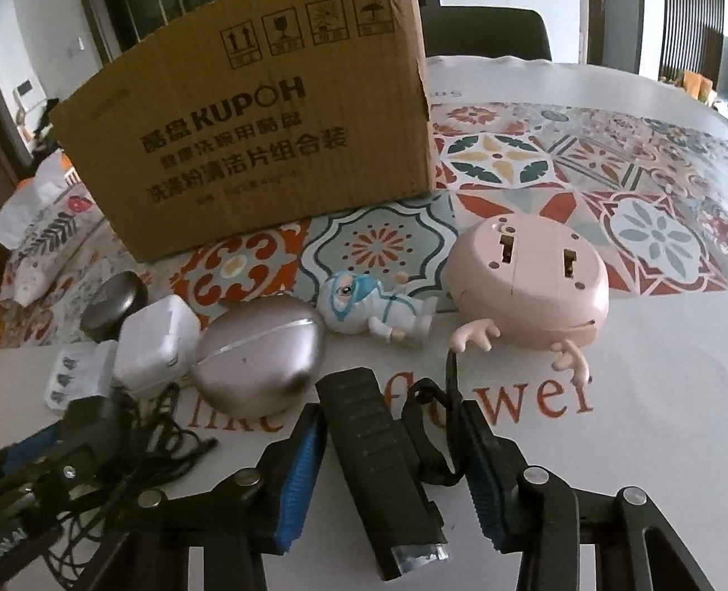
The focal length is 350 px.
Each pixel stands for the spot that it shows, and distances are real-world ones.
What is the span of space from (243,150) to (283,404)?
139 mm

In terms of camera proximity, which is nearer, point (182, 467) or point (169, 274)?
point (182, 467)

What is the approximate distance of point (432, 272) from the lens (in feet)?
0.565

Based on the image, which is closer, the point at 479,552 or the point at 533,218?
the point at 479,552

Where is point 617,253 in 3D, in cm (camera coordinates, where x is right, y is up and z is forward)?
(14.3, 2.7, 15.7)

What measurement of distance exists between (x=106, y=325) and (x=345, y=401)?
0.172m

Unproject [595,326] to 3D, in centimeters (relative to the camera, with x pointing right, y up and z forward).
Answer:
(8.3, -1.0, 10.4)

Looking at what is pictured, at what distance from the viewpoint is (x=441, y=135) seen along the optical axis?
278 mm

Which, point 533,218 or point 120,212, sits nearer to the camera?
point 533,218

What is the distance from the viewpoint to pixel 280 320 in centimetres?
13.5

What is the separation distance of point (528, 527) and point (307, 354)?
0.315 ft

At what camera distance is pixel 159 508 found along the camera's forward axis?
2.36 inches

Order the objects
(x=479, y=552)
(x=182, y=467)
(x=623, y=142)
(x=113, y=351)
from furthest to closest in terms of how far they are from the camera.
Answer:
1. (x=623, y=142)
2. (x=113, y=351)
3. (x=182, y=467)
4. (x=479, y=552)

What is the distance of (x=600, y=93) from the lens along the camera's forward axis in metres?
0.346

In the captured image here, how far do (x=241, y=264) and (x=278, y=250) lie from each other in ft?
0.083

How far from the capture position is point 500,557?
0.278 feet

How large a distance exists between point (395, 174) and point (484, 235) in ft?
0.287

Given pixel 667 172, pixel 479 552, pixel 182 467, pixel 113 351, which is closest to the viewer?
pixel 479 552

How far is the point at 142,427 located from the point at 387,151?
19.4 centimetres

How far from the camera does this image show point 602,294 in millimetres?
107

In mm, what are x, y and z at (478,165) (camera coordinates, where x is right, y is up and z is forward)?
(83, 98, 234)

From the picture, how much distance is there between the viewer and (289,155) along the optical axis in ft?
0.598

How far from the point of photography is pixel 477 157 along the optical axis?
0.796 ft
